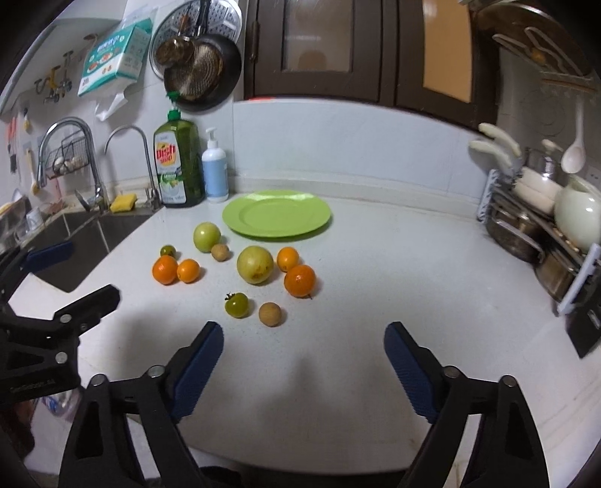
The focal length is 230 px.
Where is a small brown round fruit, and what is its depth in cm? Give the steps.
Location: (270, 312)
Opposite edges: (258, 314), (281, 314)
Apparent size = 281 − 258 = 23 px
True size ≈ 2.5 cm
Distance = focal length × true size / apparent size = 230 × 2.5 / 23 = 25.0 cm
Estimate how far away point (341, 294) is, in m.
0.30
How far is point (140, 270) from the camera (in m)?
0.32
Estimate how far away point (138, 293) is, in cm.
27.6
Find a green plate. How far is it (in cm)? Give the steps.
Location: (270, 212)
Opposite edges: (222, 213), (331, 213)
Apparent size = 331 − 222 = 109 px
True size ≈ 21.9 cm
Distance = focal length × true size / apparent size = 230 × 21.9 / 109 = 46.2 cm
